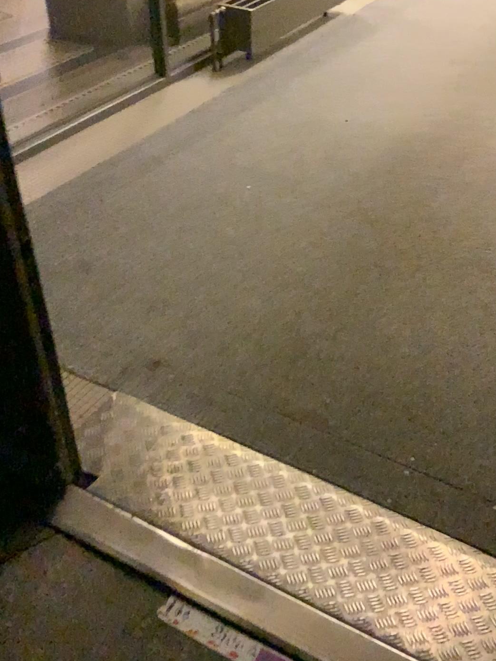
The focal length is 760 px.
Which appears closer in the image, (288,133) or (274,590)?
(274,590)

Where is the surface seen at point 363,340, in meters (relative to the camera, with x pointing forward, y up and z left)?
(2.11, -0.03, -0.32)

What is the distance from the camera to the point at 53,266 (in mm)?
2434

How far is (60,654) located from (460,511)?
0.85 m

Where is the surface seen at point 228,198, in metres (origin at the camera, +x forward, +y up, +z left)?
(2.75, 0.48, 0.07)

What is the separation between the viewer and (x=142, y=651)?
1370 mm

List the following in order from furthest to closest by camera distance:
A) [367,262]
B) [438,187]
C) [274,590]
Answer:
[438,187], [367,262], [274,590]

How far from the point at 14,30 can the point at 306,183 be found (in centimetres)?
251

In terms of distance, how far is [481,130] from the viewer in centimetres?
318

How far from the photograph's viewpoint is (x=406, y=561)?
153cm

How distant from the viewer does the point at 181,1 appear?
421 cm

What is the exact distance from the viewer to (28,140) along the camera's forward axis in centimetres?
312

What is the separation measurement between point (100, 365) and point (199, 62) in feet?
7.64

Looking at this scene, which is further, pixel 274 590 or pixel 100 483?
pixel 100 483

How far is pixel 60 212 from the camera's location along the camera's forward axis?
2698 millimetres

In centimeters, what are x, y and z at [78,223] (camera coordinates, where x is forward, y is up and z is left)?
(264, 37, 59)

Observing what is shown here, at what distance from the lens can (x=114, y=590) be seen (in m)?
1.46

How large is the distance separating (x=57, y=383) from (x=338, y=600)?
0.71 m

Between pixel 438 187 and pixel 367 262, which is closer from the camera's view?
pixel 367 262

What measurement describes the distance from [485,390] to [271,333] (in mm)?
598

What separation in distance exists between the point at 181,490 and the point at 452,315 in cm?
98

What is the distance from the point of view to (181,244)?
2514mm

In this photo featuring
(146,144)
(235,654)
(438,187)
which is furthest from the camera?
(146,144)
